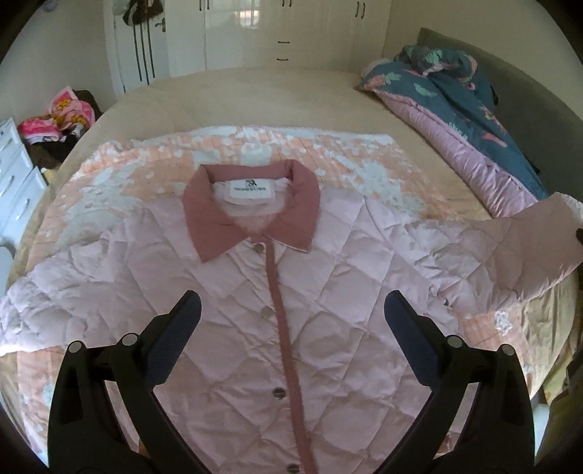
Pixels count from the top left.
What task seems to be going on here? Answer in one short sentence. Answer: A jacket is laid out flat on a bed, probably to be folded.
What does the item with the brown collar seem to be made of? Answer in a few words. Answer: Woven fabric
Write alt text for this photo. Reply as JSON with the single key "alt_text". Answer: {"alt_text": "A pale jacket with a brown collar spread out on a bed, with black gripper fingers in the foreground."}
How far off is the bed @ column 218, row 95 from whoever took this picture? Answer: Maybe 0.767 m.
